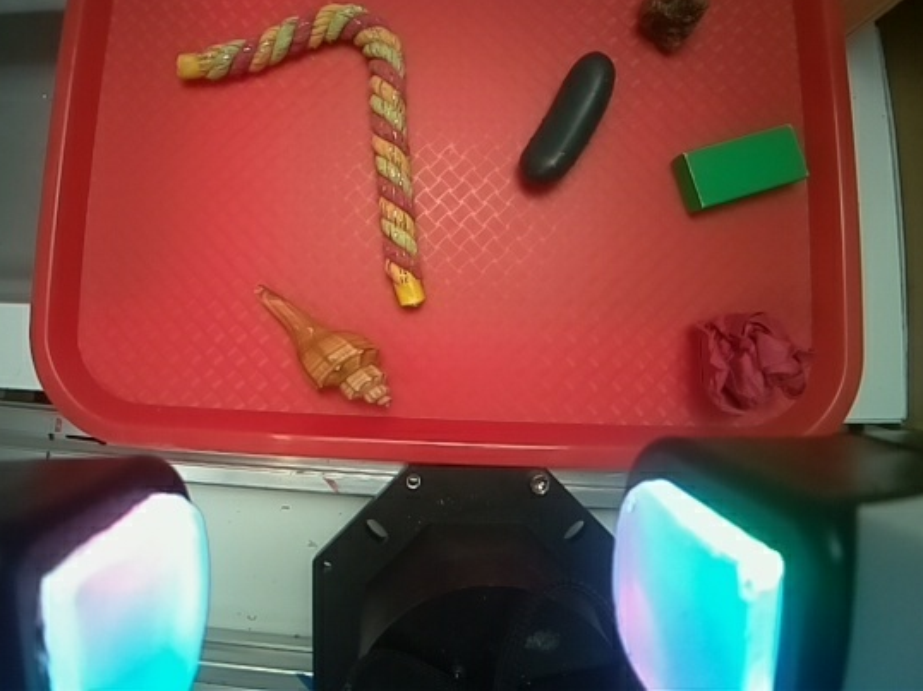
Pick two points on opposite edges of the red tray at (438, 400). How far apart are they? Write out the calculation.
Real size ~ 42.0 cm
Edges: (48, 159), (854, 182)
Size in the image = sqrt((854 - 48)**2 + (182 - 159)**2) = 806 px
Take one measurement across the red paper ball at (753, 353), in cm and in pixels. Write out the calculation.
Real size ~ 4.4 cm
Edges: (749, 314), (759, 408)
Size in the image = sqrt((759 - 749)**2 + (408 - 314)**2) = 95 px
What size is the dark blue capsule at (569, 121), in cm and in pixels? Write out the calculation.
Real size ~ 7.8 cm
Edges: (532, 188), (607, 57)
Size in the image = sqrt((607 - 532)**2 + (188 - 57)**2) = 151 px
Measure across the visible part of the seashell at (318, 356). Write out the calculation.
Real size ~ 2.6 cm
Edges: (308, 377), (332, 330)
Size in the image = sqrt((332 - 308)**2 + (377 - 330)**2) = 53 px
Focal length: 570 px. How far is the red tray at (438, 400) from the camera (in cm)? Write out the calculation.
Distance = focal length * real size / size in the image = 570 * 42.0 / 806 = 29.7 cm
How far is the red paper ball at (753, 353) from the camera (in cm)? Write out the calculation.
Distance = focal length * real size / size in the image = 570 * 4.4 / 95 = 26.4 cm
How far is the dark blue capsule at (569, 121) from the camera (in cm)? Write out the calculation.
Distance = focal length * real size / size in the image = 570 * 7.8 / 151 = 29.4 cm
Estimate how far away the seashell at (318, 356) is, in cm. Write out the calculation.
Distance = focal length * real size / size in the image = 570 * 2.6 / 53 = 28.0 cm
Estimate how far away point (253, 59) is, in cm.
30.4
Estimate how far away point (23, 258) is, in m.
0.317
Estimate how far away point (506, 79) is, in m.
0.303
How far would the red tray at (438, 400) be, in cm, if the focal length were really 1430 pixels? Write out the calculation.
Distance = focal length * real size / size in the image = 1430 * 42.0 / 806 = 74.5 cm
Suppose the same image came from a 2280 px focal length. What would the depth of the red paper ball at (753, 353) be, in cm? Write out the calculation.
Distance = focal length * real size / size in the image = 2280 * 4.4 / 95 = 105.6 cm
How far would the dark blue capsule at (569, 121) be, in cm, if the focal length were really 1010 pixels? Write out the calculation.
Distance = focal length * real size / size in the image = 1010 * 7.8 / 151 = 52.2 cm
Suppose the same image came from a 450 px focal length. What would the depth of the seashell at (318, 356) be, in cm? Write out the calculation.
Distance = focal length * real size / size in the image = 450 * 2.6 / 53 = 22.1 cm
